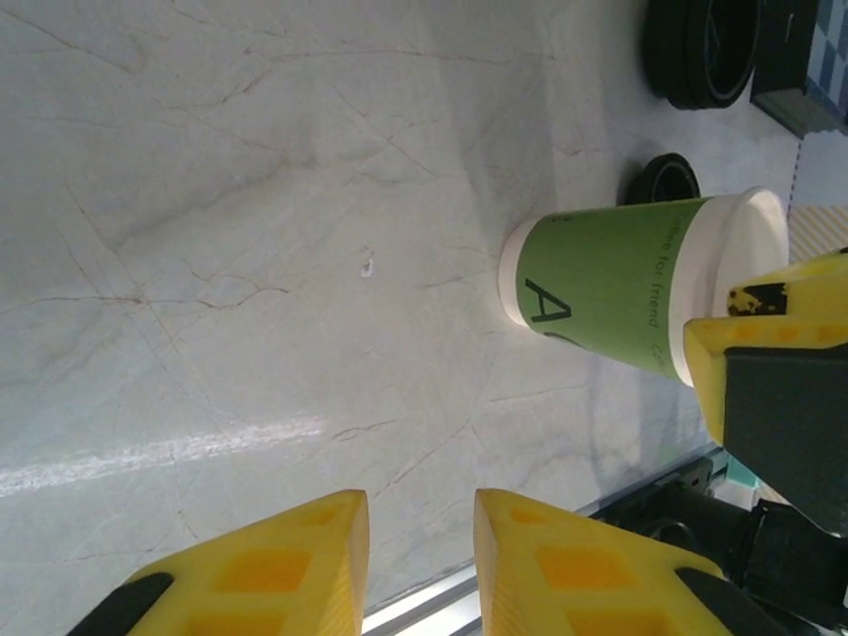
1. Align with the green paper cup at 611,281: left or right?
right
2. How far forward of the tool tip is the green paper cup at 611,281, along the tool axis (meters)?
~0.137 meters
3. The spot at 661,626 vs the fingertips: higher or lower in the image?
lower
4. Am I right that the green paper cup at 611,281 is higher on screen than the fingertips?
yes
